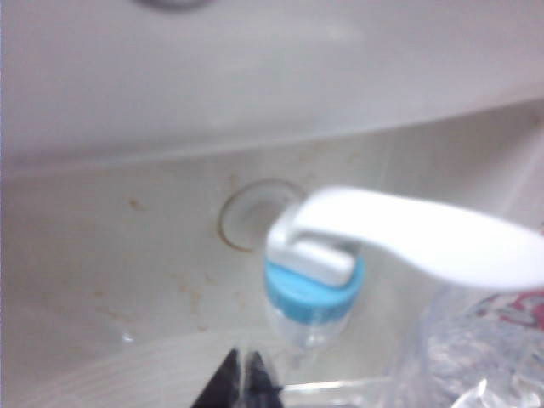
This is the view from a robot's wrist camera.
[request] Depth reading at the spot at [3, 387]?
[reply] 15.2 cm.
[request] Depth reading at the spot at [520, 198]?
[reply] 11.0 cm.
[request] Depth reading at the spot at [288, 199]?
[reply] 13.8 cm.
